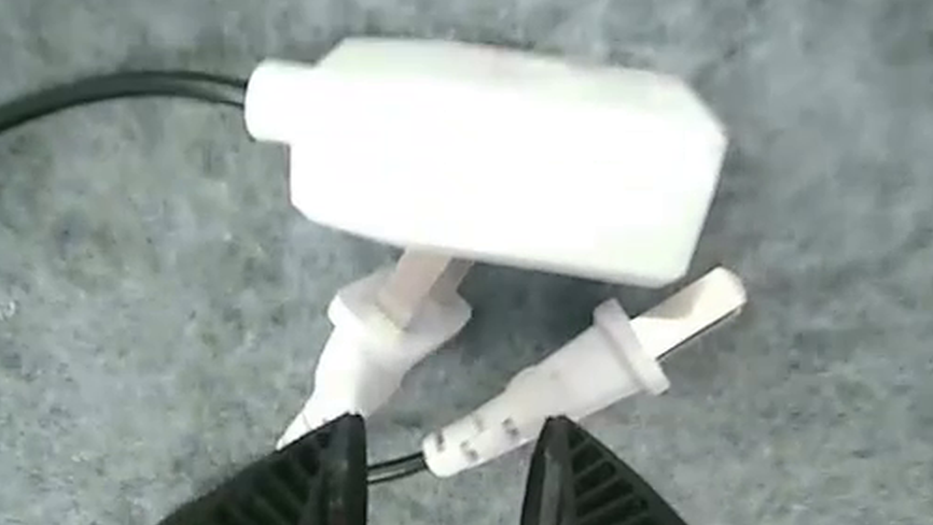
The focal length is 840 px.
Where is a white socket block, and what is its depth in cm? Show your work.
Position in the image: (499, 163)
Edges: (244, 115), (714, 190)
Apparent size = √((714 − 244)² + (190 − 115)²) = 476 px
Real size ≈ 5.8 cm
Distance from the camera = focal length × real size ÷ apparent size = 840 × 5.8 ÷ 476 = 10.2 cm
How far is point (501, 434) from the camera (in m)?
0.140
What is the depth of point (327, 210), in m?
0.102
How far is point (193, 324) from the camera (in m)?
0.138
